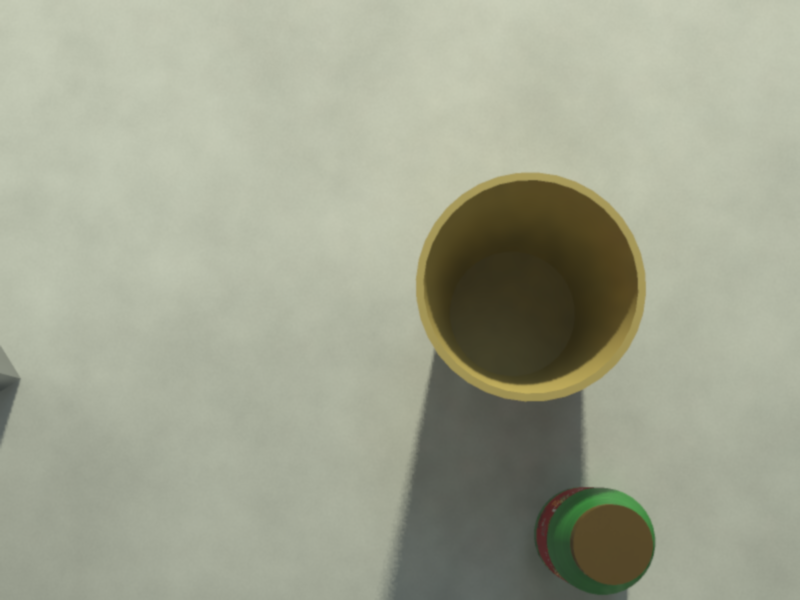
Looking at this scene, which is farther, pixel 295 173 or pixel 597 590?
pixel 295 173

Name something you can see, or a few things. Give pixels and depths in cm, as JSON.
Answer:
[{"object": "bottle", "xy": [595, 539], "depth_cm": 65.1}]

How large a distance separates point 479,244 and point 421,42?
10.6cm

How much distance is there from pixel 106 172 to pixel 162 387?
0.330 ft

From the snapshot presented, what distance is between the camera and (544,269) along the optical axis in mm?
773

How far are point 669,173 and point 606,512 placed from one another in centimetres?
19.3

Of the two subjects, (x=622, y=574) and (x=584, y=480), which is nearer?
(x=622, y=574)

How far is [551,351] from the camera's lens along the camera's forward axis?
2.524 feet

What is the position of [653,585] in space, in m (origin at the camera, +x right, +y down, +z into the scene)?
(0.112, 0.126, 0.763)

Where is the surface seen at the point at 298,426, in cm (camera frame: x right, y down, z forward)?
(-4.5, 5.6, 77.0)

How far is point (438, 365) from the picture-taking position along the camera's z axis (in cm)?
77.3

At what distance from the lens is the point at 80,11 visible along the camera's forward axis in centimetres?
78.9

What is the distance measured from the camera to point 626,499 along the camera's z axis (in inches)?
26.83

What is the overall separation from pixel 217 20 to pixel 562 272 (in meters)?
0.194

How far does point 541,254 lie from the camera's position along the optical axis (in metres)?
0.767

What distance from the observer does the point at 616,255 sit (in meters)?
0.684

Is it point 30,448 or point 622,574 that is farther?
point 30,448

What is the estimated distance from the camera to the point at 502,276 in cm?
77.3
